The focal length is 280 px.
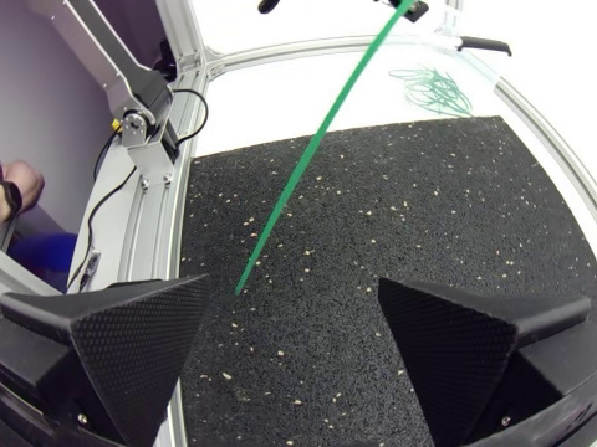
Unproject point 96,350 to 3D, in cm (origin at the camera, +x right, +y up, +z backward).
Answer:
(-4.1, -2.6, -4.2)

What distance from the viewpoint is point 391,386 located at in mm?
229

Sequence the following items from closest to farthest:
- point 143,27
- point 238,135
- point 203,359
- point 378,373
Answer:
point 378,373 < point 203,359 < point 238,135 < point 143,27

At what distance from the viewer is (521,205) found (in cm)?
31.7

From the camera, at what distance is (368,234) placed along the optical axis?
0.32 m

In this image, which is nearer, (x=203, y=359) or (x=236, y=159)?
(x=203, y=359)

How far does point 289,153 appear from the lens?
0.41 meters

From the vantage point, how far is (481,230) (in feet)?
1.00

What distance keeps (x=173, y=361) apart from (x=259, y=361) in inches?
8.08

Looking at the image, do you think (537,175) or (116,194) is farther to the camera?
(116,194)

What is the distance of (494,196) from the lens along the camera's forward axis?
33.1cm

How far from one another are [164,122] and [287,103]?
247 mm

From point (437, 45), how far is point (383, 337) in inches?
14.85

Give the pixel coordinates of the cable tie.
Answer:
(325,124)

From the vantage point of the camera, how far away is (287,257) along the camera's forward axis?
0.32m

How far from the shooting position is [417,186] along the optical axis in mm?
354

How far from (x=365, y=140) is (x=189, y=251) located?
299 mm

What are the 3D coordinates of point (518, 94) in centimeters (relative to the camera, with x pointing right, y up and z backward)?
(49.0, 27.8, -43.8)
